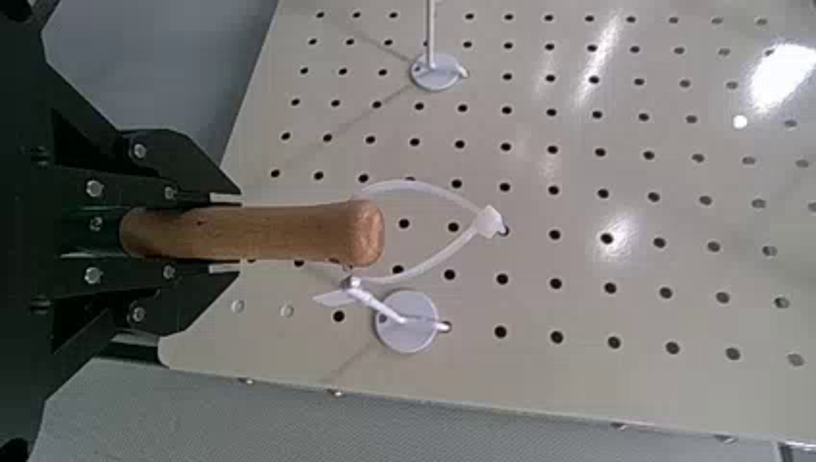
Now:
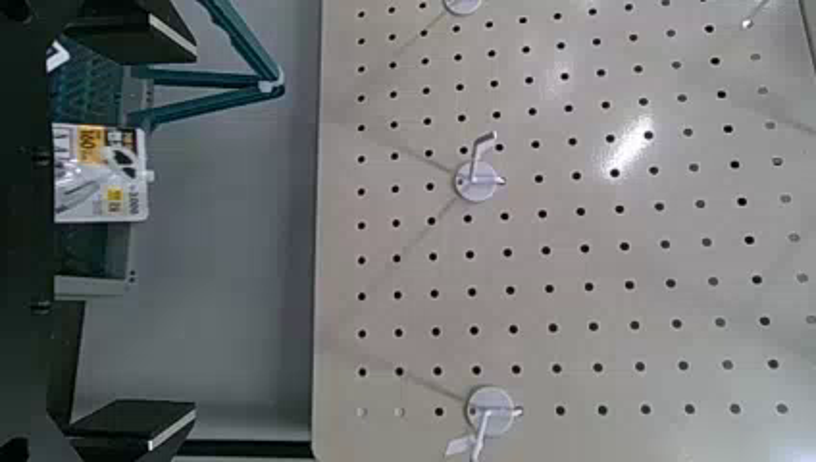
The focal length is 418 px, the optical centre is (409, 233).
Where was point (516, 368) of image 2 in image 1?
[450, 273]
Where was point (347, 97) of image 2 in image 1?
out of view
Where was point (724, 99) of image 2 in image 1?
[720, 25]
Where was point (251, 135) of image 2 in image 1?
[205, 29]
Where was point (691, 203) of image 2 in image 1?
[681, 117]
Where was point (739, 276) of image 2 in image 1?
[738, 198]
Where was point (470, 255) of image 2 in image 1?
[415, 144]
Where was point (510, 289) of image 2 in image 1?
[457, 184]
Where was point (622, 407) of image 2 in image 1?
[582, 335]
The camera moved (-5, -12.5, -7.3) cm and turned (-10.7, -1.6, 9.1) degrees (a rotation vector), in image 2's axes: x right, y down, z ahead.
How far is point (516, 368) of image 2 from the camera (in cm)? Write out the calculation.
Same point in image 1: (450, 273)
Lens distortion: small
Corrected for the turn = (450, 273) rotated by (10.7, 1.6, -9.1) degrees = (461, 187)
Disparity in y = 187 - 368 = -181 px
Pixels from centre = 187 - 233 = -46 px
Depth = (focal length * move down - pixels from centre * move ahead) / disparity = (418 * (-12.5) - (-46) * (-7.3)) / (-181) = (-5225 - 335.8) / (-181) = -5560.8 / (-181) = 30.7 cm
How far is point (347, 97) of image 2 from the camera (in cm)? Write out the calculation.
Same point in image 1: out of view, so can't triangulate
Depth: about 37.0 cm
